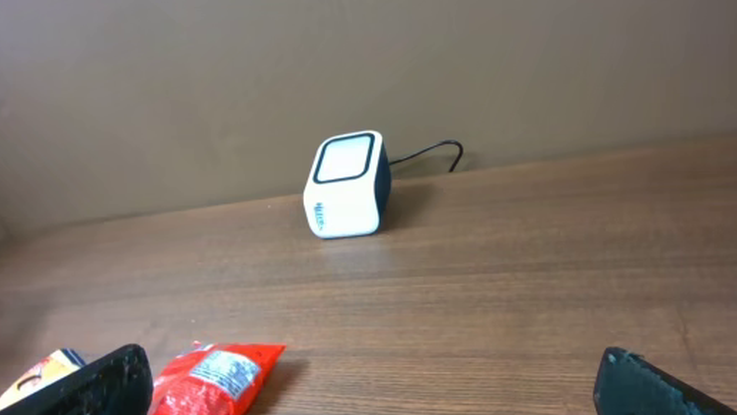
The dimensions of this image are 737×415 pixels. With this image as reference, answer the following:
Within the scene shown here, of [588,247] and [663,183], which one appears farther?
[663,183]

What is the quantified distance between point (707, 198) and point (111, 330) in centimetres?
61.6

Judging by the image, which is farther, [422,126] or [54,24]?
[54,24]

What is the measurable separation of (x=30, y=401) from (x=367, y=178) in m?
0.461

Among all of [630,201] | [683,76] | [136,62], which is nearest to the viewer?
[630,201]

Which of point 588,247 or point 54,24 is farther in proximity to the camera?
point 54,24

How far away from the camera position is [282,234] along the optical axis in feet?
1.973

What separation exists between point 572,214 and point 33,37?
803 millimetres

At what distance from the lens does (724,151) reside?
0.486m

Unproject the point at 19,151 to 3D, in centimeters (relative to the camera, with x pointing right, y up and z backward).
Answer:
(-62.8, 10.0, -82.9)

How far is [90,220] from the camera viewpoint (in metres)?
0.873

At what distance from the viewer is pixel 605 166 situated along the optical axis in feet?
1.735

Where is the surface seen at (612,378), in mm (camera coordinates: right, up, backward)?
(47, -33, -89)

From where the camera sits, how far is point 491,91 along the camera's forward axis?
1.878 feet

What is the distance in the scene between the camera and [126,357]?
8.7 cm

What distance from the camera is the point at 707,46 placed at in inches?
19.24

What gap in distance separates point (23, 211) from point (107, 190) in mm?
229

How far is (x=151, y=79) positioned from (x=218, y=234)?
0.845ft

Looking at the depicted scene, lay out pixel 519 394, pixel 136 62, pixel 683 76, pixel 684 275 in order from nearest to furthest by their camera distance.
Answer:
pixel 519 394, pixel 684 275, pixel 683 76, pixel 136 62

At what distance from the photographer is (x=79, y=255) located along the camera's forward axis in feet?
2.391

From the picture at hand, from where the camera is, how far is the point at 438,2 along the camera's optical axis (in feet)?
1.759

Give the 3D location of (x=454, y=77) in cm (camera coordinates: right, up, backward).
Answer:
(10.8, 16.3, -57.6)

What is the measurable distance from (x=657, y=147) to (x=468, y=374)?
0.388 meters
